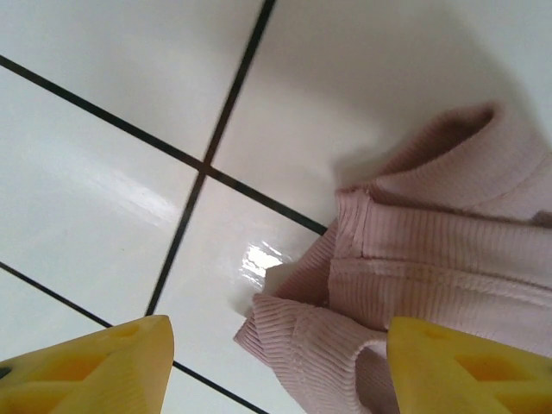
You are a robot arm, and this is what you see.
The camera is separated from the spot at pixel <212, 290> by 14.8 centimetres.
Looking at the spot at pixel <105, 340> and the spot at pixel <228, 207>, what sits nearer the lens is the spot at pixel <105, 340>.
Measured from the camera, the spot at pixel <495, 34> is 9.6 centimetres away.
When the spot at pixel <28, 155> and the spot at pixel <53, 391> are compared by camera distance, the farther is the spot at pixel <28, 155>.
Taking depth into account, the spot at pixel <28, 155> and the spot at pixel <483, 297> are 18.3 centimetres apart.
